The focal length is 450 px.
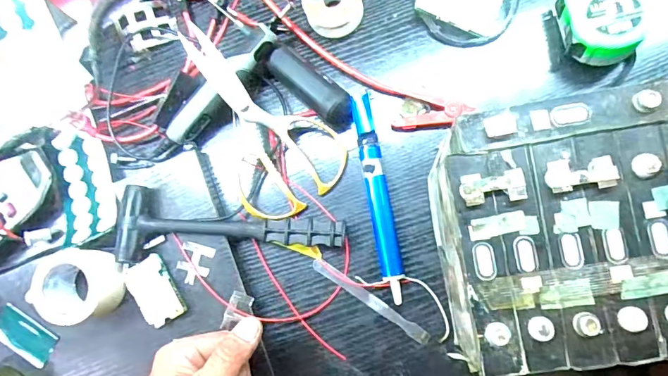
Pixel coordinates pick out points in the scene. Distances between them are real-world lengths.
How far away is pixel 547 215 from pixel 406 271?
14.0 cm

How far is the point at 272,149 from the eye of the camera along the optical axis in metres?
0.424

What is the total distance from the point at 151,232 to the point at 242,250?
0.085 metres

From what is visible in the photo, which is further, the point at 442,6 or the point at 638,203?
the point at 442,6

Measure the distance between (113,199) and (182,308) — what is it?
4.88 inches

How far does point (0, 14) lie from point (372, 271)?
43.4 centimetres

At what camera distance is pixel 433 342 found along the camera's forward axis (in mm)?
395

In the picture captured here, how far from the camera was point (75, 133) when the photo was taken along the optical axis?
447 mm

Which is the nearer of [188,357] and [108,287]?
[188,357]

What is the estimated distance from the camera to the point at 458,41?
416 mm

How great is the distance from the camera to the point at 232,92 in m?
0.399

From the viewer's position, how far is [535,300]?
0.963ft

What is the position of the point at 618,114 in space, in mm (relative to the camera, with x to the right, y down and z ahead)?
(189, -49, 298)

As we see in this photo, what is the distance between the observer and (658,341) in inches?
11.11

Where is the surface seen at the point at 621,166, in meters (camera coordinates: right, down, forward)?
(0.190, -0.014, 0.297)

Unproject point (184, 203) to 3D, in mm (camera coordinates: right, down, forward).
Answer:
(-141, 15, 423)

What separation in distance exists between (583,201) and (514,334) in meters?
0.099

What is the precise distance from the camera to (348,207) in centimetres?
41.9

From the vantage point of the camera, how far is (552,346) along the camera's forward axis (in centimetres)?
28.9

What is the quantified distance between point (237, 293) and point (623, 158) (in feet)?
1.045

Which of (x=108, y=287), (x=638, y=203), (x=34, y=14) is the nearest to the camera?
(x=638, y=203)

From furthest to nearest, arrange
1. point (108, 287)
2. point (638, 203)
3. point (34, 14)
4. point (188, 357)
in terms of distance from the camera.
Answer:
point (34, 14), point (108, 287), point (188, 357), point (638, 203)

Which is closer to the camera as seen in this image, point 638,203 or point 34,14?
point 638,203
